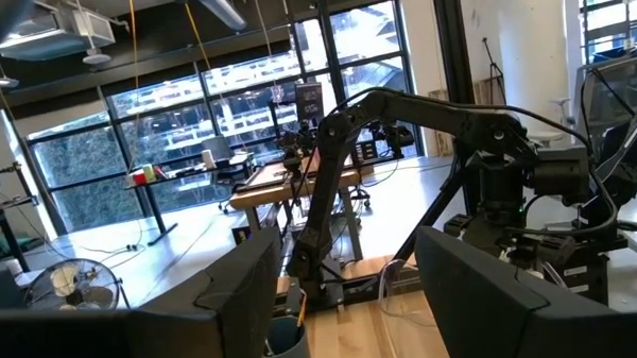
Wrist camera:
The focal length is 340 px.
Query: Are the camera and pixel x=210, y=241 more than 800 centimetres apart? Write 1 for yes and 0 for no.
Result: 0
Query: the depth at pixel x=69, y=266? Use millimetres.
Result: Estimated at 2487 millimetres.
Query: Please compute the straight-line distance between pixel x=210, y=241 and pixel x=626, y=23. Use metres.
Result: They're about 5.132 metres apart.
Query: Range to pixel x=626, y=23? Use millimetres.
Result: About 3697 millimetres.
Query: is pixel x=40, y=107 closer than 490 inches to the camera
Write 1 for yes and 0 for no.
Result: 1
